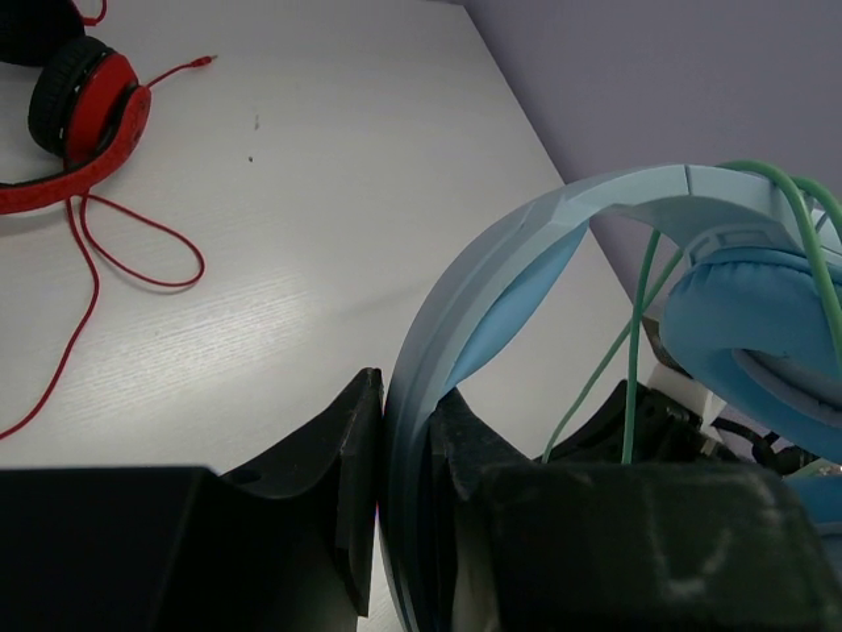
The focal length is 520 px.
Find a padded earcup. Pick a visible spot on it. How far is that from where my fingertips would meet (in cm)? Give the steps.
Where the fingertips would meet: at (404, 379), depth ~ 14.9 cm
Padded earcup: at (54, 95), depth ~ 33.7 cm
Forward = object depth - fingertip depth = 33.7 - 14.9 = 18.8 cm
Right of the fingertips ~ -23.9 cm
Down from the fingertips ~ -16.7 cm
Straight-line distance = sqrt(forward**2 + right**2 + down**2) = sqrt(18.8**2 + (-23.9)**2 + (-16.7)**2) = 34.7 cm
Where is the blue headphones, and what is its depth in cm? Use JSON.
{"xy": [743, 325], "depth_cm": 16.3}
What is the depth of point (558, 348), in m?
0.641
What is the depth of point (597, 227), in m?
0.789
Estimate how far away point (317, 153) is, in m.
0.539
